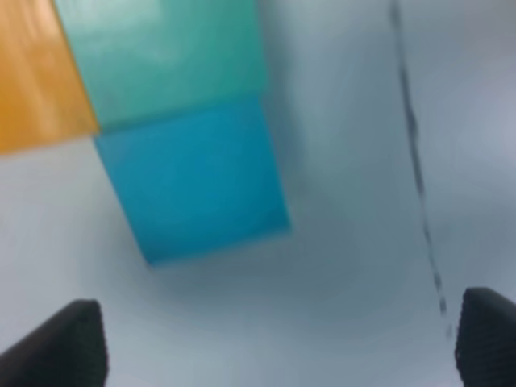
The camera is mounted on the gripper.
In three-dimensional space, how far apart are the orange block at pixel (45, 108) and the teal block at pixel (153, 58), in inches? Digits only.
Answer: 1.1
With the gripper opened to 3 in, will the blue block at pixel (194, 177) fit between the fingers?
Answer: Yes.
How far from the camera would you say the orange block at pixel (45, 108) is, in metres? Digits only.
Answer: 0.113
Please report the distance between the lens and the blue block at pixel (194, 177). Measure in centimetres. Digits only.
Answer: 12.2
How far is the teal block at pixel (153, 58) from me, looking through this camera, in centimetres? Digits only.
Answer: 11.1
